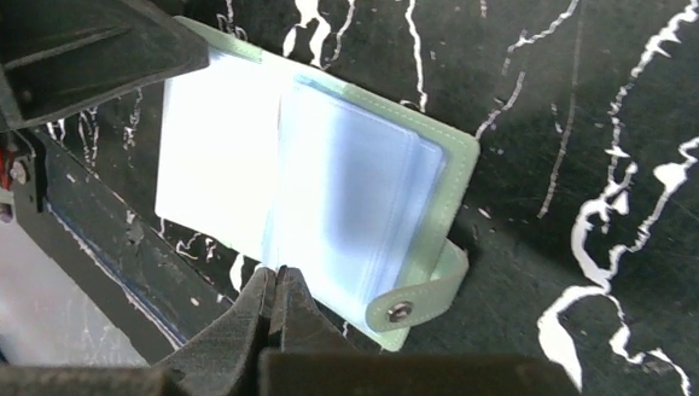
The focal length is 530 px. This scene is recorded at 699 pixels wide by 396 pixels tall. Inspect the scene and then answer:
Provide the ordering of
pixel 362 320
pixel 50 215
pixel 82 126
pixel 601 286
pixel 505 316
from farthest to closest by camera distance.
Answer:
pixel 50 215 → pixel 82 126 → pixel 362 320 → pixel 505 316 → pixel 601 286

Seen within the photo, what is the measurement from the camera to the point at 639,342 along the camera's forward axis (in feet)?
0.57

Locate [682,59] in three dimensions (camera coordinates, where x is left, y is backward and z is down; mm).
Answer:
(-88, -148, -37)

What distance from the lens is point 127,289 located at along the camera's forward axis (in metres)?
0.37

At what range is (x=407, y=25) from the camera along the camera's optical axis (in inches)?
7.47

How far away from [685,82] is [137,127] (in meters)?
0.27

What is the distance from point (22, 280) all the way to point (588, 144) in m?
0.55

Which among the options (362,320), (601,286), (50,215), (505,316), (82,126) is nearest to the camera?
(601,286)

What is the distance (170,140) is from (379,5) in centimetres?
12.7

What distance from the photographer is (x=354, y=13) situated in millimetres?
200

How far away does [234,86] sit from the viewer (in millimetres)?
232

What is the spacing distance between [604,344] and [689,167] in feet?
0.21

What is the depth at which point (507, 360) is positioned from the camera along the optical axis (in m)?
0.03

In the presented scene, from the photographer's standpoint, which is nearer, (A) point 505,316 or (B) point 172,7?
(A) point 505,316

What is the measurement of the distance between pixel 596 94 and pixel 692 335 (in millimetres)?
78

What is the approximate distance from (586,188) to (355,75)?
93 mm

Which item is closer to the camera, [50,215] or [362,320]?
[362,320]

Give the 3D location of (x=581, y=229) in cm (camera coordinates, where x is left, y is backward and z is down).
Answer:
(-7.4, -17.5, 1.1)

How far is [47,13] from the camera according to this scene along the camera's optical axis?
0.18 m

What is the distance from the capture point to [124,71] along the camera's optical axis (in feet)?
0.67

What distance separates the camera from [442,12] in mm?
181

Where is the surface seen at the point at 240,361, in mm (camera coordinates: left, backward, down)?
(16, -76, 24)
